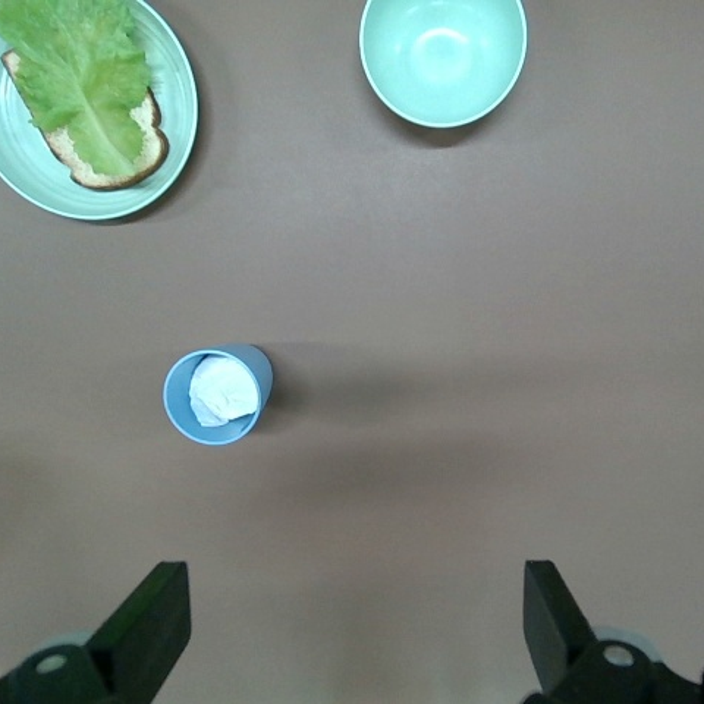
Operator: Looking at the image, how far left or right of the fingertips is the grey-blue cup? (in m) Reply in plain English.
Robot: Measured left/right from the fingertips, the grey-blue cup sits 0.17 meters left.
Operator: Robot self-check: advance 0.2 meters in gripper direction; still short of the grey-blue cup? (Y/N)
Robot: Y
